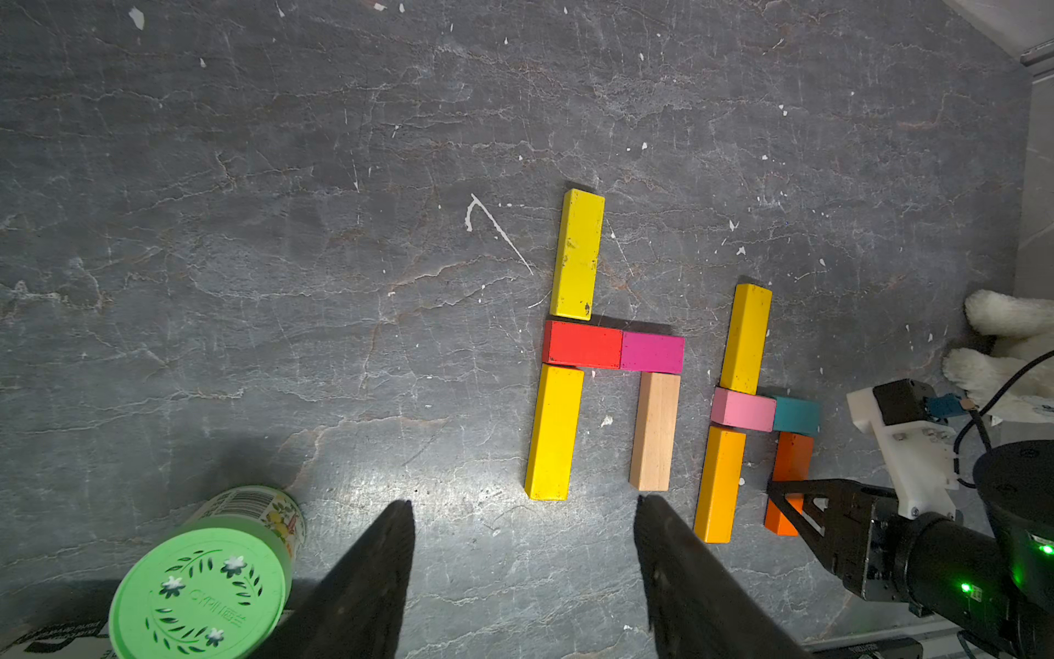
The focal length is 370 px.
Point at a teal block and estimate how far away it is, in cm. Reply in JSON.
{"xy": [796, 413], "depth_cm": 34.7}
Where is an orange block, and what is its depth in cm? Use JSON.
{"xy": [796, 445], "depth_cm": 34.8}
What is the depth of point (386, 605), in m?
0.081
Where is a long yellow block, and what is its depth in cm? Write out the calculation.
Position in the image: (547, 486)
Edge pixels: (533, 430), (575, 436)
Size in the image = √((575 - 533)² + (436 - 430)²) = 42 px
Actual size ≈ 3.2 cm
Depth = focal length × actual size / size in the image = 370 × 3.2 / 42 = 28.2 cm
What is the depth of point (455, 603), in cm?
25.9
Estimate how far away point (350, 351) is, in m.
0.237
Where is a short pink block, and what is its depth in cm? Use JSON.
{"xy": [741, 410], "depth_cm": 32.5}
